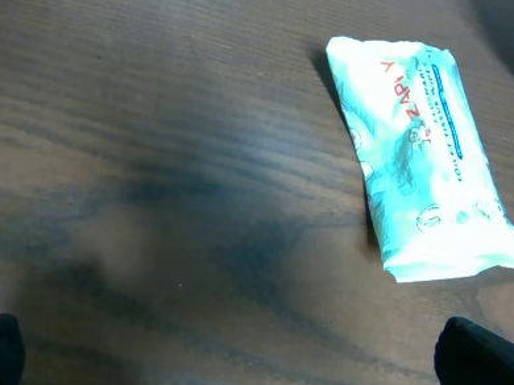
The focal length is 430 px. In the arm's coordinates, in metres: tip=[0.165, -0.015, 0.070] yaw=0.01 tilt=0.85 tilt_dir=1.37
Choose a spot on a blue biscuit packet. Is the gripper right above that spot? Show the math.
Blue biscuit packet: pixel (448, 235)
Spot straight below the gripper: (176, 345)
Gap right in the picture ≈ 0.110 m
Gap up in the picture ≈ 0.044 m
Picture right, in the arm's axes = (cos(yaw), sin(yaw)) = (cos(0.01), sin(0.01)) = (1.000, 0.010)
Picture up, in the arm's axes = (-sin(yaw), cos(yaw)) = (-0.010, 1.000)
Move = gap right · picture right + gap up · picture up = 0.110 · (1.000, 0.010) + 0.044 · (-0.010, 1.000) = (0.110, 0.045) m
Goal = tip + move = (0.165, -0.015) + (0.110, 0.045) = (0.275, 0.030) m
Length of the move = √(0.110² + 0.045²) = 0.119 m
Lined up (within 0.02 m)? 0.119 ≥ 0.02, so no
